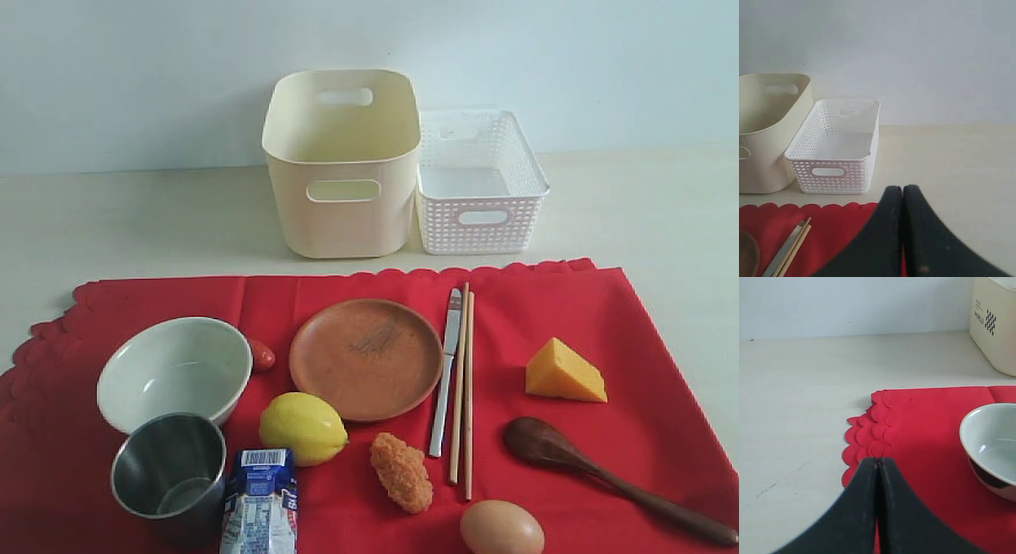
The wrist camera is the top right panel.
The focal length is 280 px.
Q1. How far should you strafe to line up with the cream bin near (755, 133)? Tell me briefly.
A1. Probably 220mm left.

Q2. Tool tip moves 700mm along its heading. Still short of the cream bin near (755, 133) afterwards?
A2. Nope

